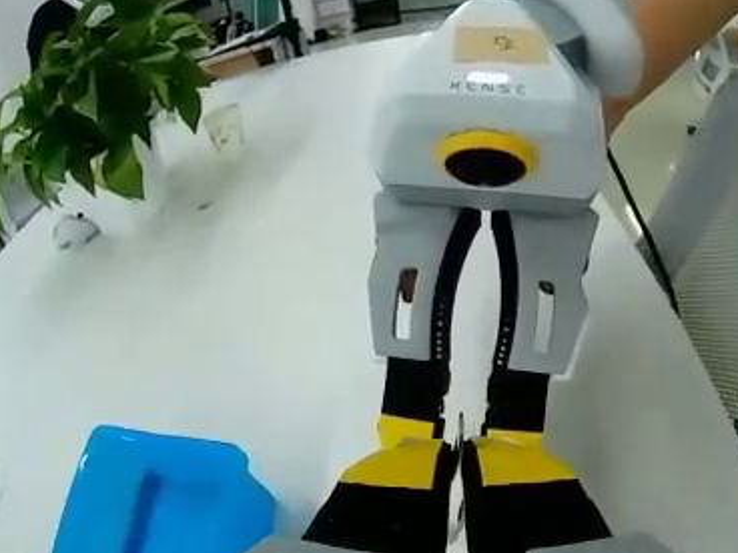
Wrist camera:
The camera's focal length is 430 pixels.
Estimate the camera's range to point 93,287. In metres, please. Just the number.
0.455
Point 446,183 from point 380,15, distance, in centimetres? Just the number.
644.3
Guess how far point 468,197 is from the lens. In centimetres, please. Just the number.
13.8
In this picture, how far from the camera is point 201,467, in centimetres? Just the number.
20.6
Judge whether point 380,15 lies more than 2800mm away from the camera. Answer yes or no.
Yes.
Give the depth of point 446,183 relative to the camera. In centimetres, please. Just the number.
12.6
